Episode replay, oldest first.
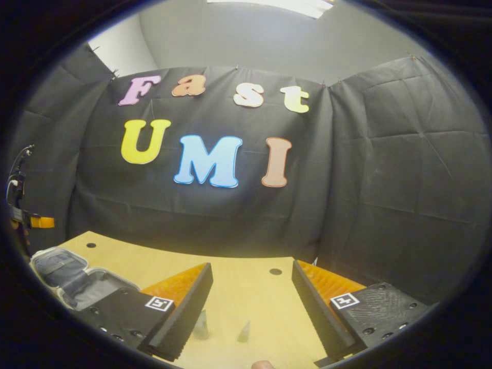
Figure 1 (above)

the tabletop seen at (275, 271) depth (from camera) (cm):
60.0
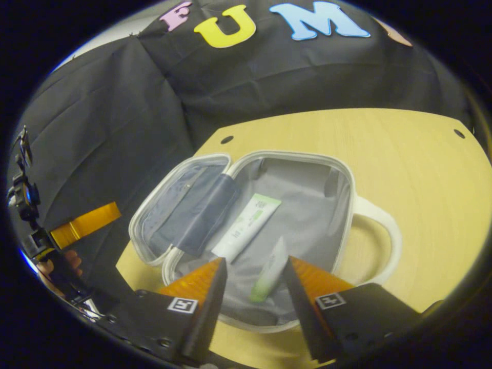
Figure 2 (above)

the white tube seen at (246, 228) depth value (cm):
28.2
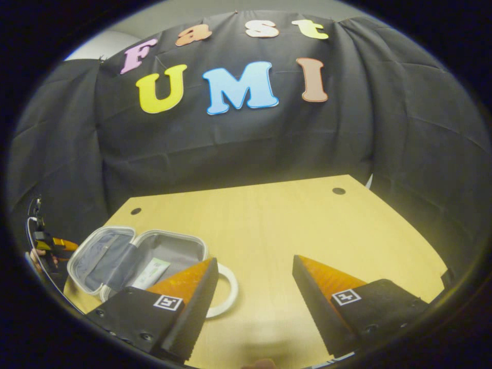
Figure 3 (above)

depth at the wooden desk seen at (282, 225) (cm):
45.8
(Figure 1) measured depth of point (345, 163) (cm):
75.8
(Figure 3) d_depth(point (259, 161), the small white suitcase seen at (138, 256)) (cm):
45.1
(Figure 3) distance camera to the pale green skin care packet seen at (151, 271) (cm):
31.1
